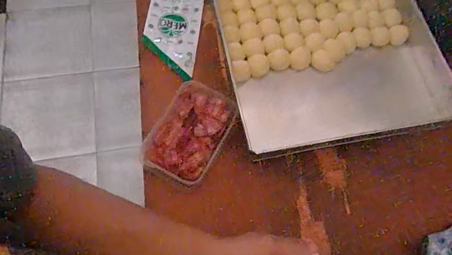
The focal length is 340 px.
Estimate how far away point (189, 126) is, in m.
0.578
